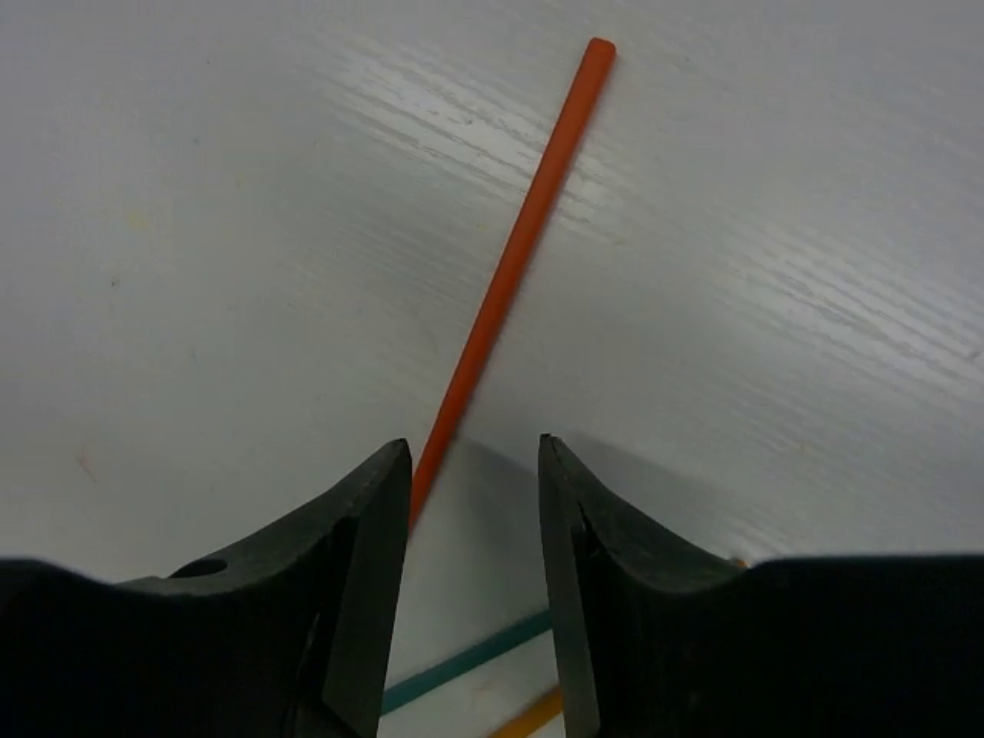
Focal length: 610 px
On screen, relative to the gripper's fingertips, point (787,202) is higher.
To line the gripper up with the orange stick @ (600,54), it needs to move 3.1 cm to the right.
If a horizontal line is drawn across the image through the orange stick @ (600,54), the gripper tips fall below it.
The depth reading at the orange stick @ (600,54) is 14.3 cm.
